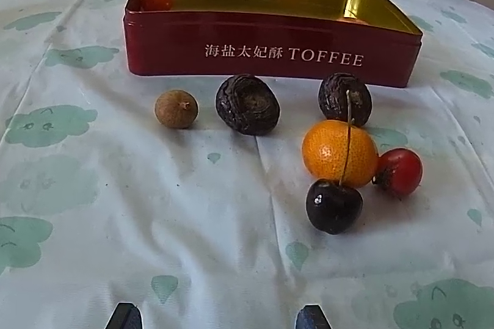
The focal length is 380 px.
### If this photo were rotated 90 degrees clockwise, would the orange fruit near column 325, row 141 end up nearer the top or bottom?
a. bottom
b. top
a. bottom

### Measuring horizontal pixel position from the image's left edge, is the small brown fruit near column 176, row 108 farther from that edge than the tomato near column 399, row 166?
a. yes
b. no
b. no

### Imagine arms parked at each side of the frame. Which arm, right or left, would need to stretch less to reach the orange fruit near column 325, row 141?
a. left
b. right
b. right

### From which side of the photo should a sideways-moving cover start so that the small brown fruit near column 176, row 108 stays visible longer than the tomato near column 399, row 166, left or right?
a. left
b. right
b. right

